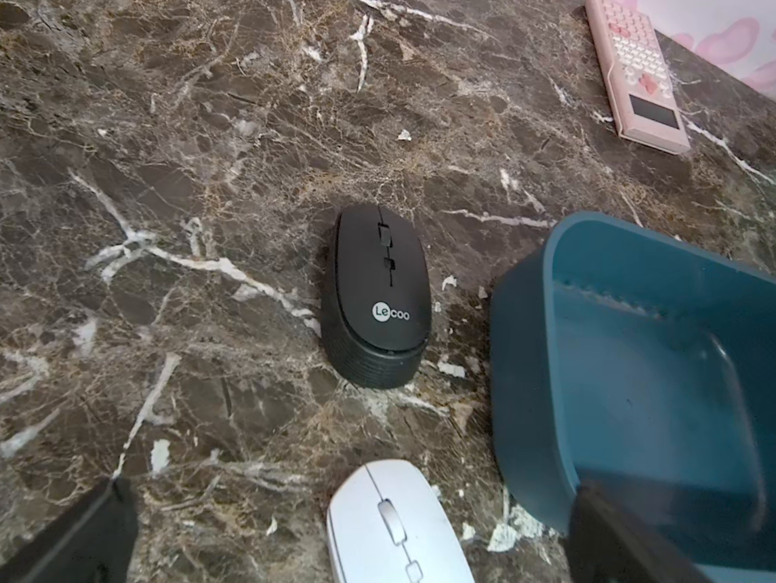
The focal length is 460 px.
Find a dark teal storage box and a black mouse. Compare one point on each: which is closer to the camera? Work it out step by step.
Dark teal storage box: at (671, 386), depth ≈ 31.7 cm
Black mouse: at (378, 281), depth ≈ 23.5 cm
Compare the depths: 23.5 < 31.7
Answer: black mouse
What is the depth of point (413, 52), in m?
0.351
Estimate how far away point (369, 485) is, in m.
0.209
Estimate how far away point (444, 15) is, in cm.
38.3
